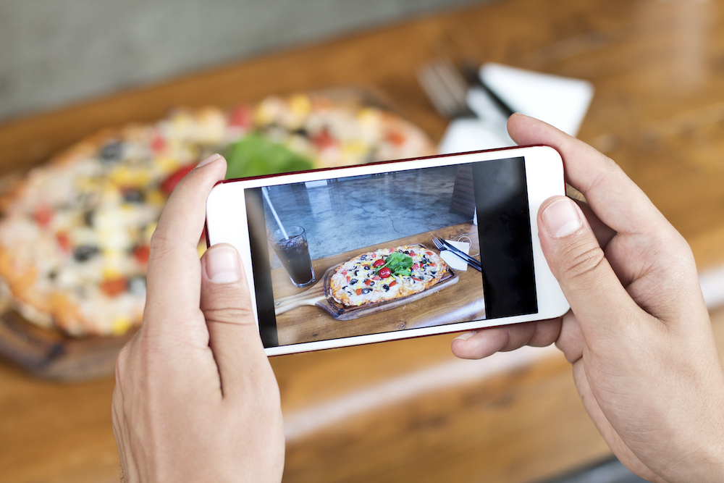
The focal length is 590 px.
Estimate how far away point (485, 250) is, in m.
0.366
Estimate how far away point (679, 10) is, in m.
0.575
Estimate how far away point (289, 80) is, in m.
0.563
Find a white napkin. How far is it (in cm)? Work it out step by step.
Position in the image: (520, 99)
Opposite edges: (445, 131), (591, 85)
Size in the image = √((591 − 445)² + (131 − 85)²) = 153 px
Actual size ≈ 13.9 cm
Distance from the camera = focal length × actual size / size in the image = 590 × 13.9 / 153 = 53.6 cm
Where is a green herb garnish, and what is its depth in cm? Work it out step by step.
Position in the image: (262, 158)
Opposite edges: (224, 156), (311, 162)
Size in the image = √((311 − 224)² + (162 − 156)²) = 87 px
Actual size ≈ 7.0 cm
Distance from the camera = focal length × actual size / size in the image = 590 × 7.0 / 87 = 47.5 cm
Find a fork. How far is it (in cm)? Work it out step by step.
Position in the image: (456, 89)
Opposite edges: (417, 72), (512, 113)
Size in the image = √((512 − 417)² + (113 − 72)²) = 103 px
Actual size ≈ 9.5 cm
Distance from the camera = focal length × actual size / size in the image = 590 × 9.5 / 103 = 54.4 cm
